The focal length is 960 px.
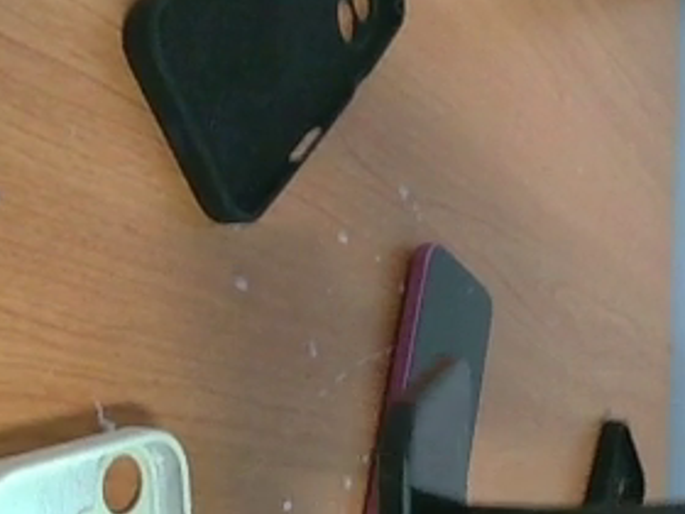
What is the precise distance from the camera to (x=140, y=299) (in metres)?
0.27

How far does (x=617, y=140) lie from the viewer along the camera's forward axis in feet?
2.31

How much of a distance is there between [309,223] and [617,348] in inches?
15.93

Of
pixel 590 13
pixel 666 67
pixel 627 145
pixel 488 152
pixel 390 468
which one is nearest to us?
pixel 390 468

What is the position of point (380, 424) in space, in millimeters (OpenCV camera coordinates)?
(14, 67, 385)

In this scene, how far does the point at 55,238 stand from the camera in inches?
9.36

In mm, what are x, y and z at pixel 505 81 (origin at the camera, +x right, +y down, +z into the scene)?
(83, -91, 516)

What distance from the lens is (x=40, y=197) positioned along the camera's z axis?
23.3 cm

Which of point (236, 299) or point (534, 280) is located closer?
point (236, 299)

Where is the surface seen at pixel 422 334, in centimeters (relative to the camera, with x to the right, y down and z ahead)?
(3.2, 3.2, 40.0)

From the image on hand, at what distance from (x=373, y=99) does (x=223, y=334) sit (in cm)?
13.5

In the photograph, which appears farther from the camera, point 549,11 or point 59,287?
point 549,11

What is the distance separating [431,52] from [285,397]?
7.37 inches

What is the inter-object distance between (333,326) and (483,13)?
0.21 m

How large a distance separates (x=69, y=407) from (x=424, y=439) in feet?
0.29

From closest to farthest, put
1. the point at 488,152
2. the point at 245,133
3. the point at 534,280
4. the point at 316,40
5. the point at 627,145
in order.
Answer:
the point at 245,133 → the point at 316,40 → the point at 488,152 → the point at 534,280 → the point at 627,145

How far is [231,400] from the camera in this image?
0.985 feet

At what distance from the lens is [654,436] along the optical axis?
0.77m

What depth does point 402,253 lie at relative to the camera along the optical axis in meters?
0.41

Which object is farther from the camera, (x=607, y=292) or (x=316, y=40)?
(x=607, y=292)

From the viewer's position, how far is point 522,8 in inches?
21.46

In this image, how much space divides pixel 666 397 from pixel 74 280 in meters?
0.67

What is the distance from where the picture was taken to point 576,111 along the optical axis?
0.62 m
